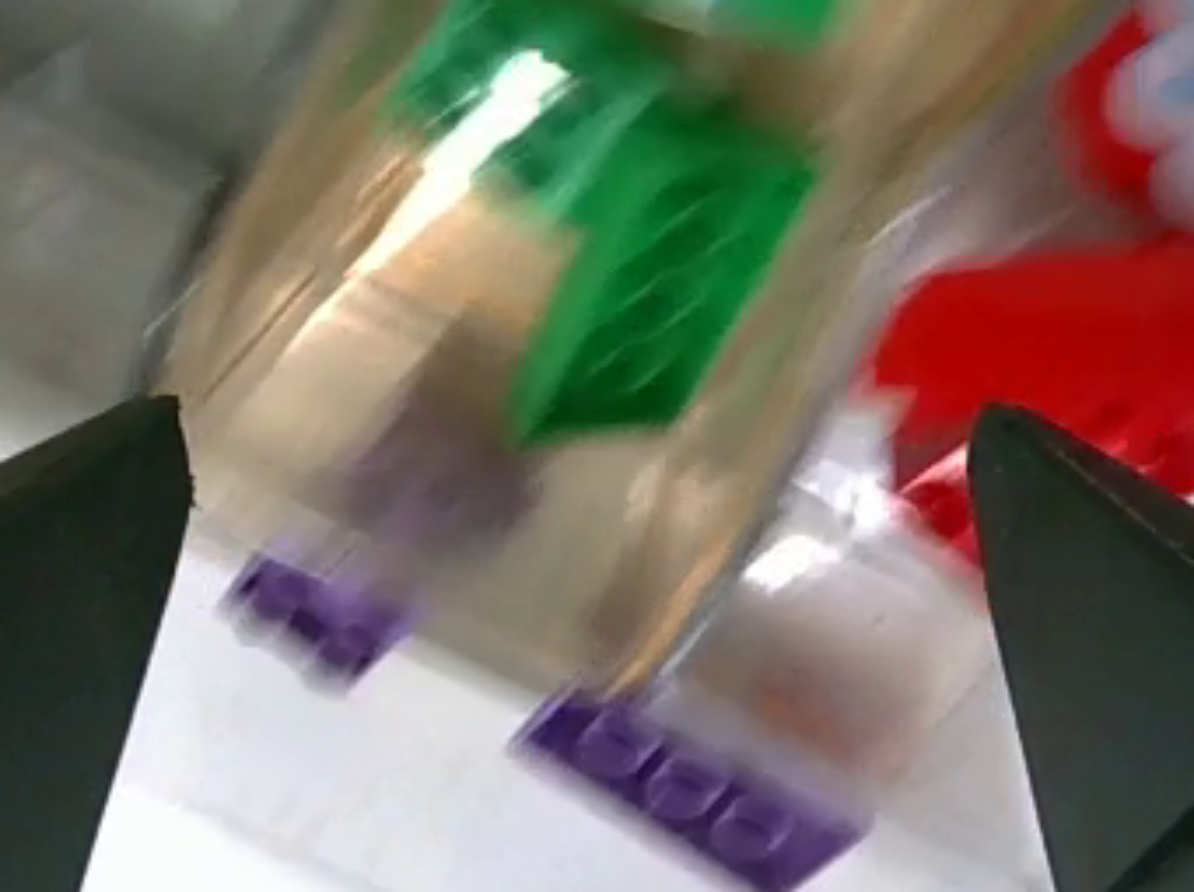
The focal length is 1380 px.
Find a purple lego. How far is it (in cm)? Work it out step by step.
Location: (772, 837)
Edge pixels: (534, 719), (821, 866)
Span in pixels = sqrt((821 - 534)^2 + (866 - 719)^2) = 322 px
Real span ≈ 6.6 cm
Depth = focal length * real span / span in pixels = 1380 * 6.6 / 322 = 28.3 cm
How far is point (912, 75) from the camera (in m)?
0.223
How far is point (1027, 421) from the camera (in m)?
0.135
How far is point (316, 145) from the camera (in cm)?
24.9
